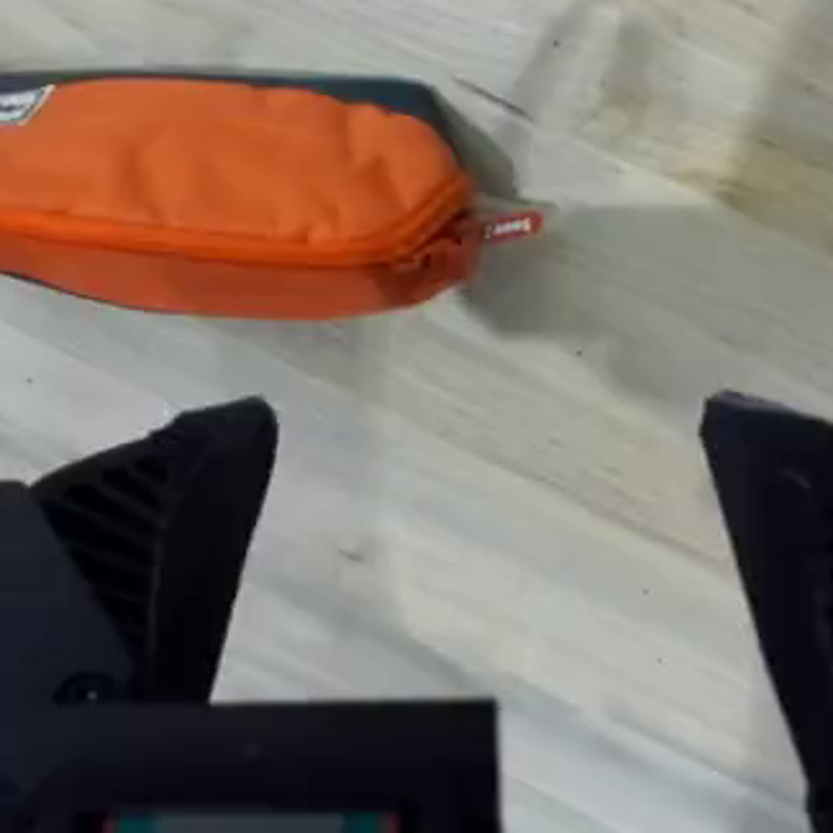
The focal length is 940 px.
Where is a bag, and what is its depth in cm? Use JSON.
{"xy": [242, 193], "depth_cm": 28.5}
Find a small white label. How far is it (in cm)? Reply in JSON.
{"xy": [1, 111], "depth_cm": 33.3}
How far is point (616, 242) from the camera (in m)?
0.349
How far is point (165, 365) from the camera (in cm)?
40.9
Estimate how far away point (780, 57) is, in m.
0.317
